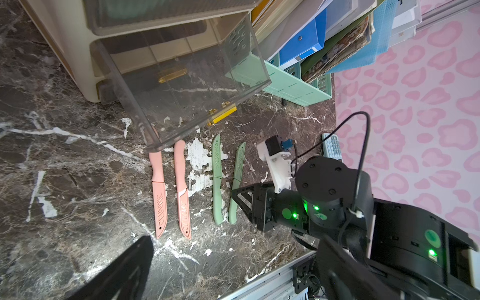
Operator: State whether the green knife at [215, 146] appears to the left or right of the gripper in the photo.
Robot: left
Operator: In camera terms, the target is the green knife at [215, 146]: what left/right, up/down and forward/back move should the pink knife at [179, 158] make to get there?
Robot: right 0.059 m, then up 0.022 m, then forward 0.050 m
